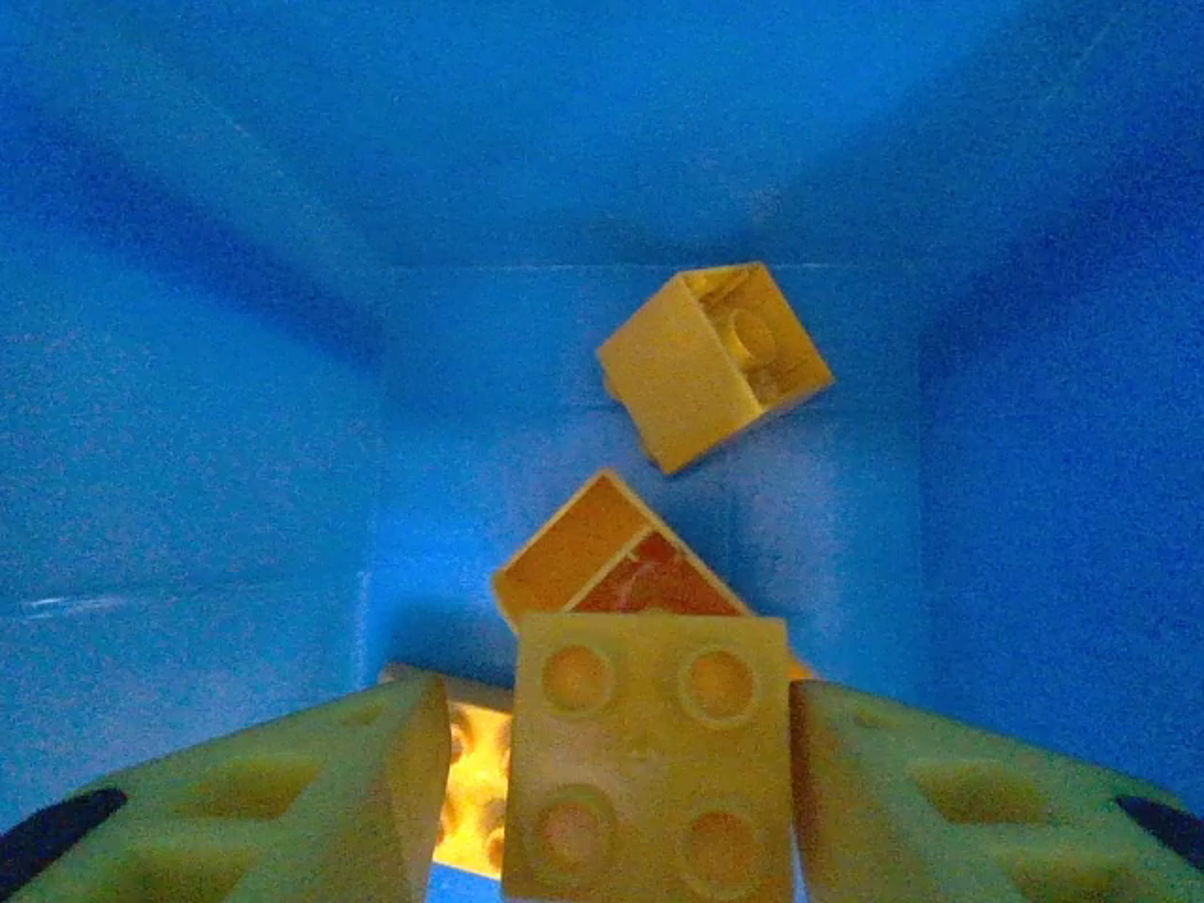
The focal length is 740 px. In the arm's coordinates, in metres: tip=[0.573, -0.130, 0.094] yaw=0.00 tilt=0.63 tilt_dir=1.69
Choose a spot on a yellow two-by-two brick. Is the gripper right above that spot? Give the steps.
Yellow two-by-two brick: pixel (649, 762)
Going straight down, the gripper lands at: (611, 719)
Error right in the picture ≈ 0.005 m
Error up in the picture ≈ -0.002 m
Picture right, in the arm's axes = (cos(yaw), sin(yaw)) = (cos(0.00), sin(0.00)) = (1.000, 0.000)
Picture up, in the arm's axes = (-sin(yaw), cos(yaw)) = (0.000, 1.000)
Move = error right * picture right + error up * picture up = 0.005 * (1.000, 0.000) + (-0.002) * (0.000, 1.000) = (0.005, -0.002) m
New position = tip + move = (0.573, -0.130) + (0.005, -0.002) = (0.578, -0.132) m
Length of the move = sqrt(0.005^2 + (-0.002)^2) = 0.005 m
Lined up (within 0.02 m)? 0.005 < 0.02, so yes
